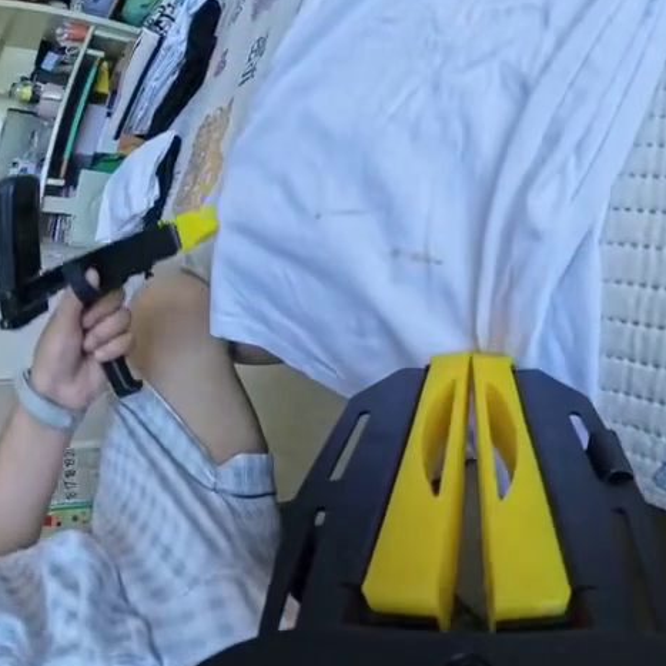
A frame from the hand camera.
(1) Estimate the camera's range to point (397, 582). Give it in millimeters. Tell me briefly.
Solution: About 58 mm from the camera.
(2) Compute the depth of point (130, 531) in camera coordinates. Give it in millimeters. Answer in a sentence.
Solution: It's 310 mm away.
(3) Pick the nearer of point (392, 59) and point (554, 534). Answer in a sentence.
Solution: It's point (554, 534).
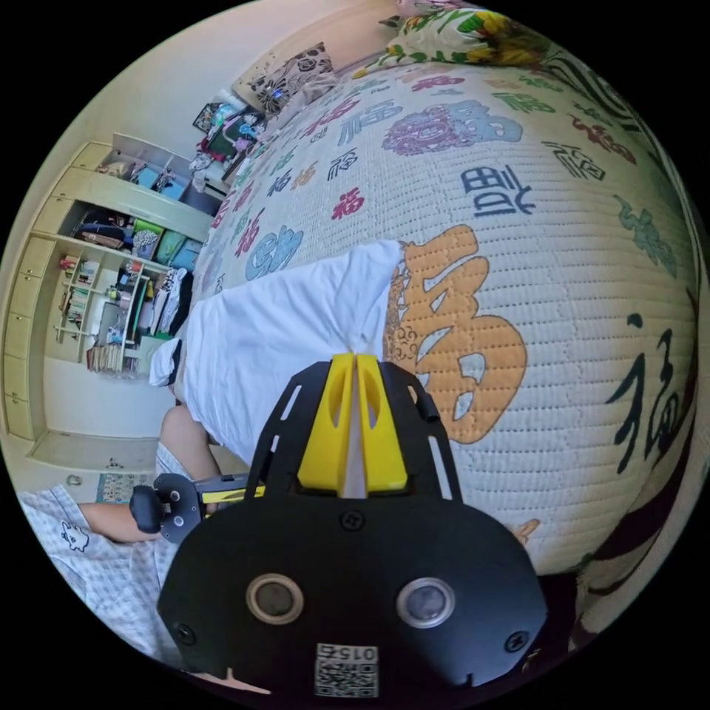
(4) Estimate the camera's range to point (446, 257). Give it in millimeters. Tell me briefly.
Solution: About 134 mm from the camera.
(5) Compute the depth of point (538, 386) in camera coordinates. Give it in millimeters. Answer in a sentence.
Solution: It's 92 mm away.
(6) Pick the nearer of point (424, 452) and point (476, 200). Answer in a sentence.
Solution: It's point (424, 452).
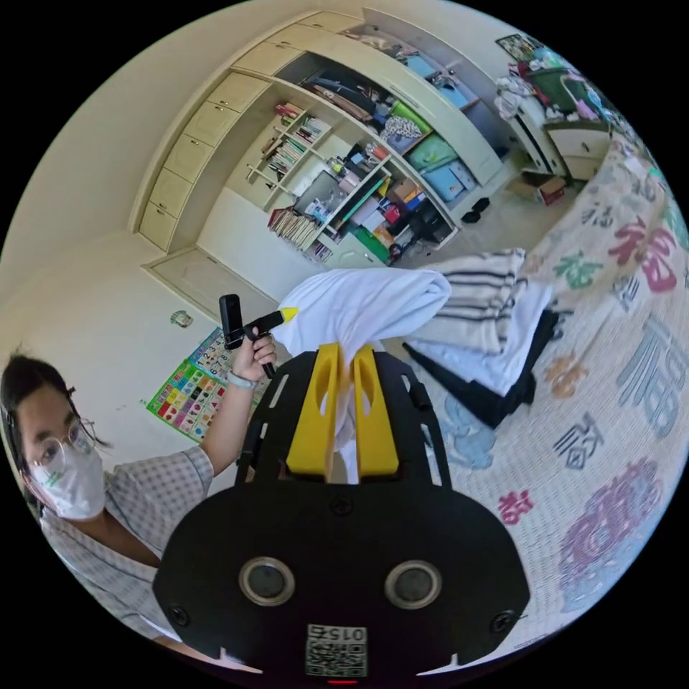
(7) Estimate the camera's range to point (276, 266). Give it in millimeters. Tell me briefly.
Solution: About 2068 mm from the camera.
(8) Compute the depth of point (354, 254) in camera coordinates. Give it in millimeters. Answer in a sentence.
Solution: It's 1598 mm away.
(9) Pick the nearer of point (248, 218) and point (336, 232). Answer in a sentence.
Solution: It's point (336, 232).
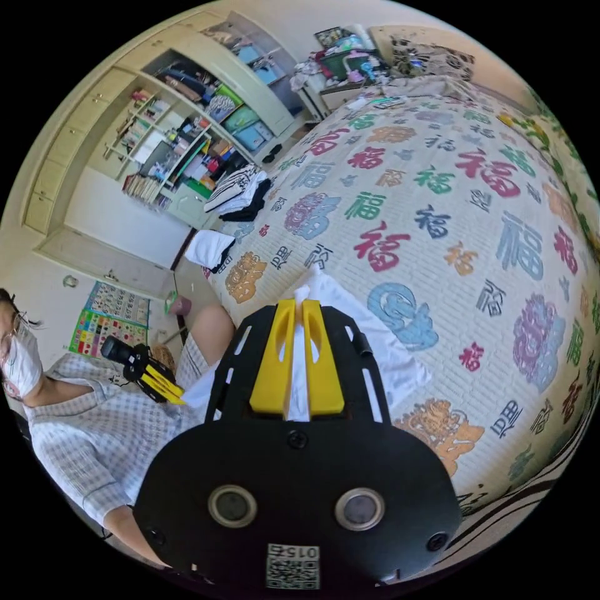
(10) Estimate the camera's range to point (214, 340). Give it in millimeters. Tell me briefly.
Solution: About 496 mm from the camera.
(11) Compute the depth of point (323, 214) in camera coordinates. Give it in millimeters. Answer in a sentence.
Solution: It's 431 mm away.
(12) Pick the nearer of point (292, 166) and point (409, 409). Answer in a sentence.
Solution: It's point (409, 409).
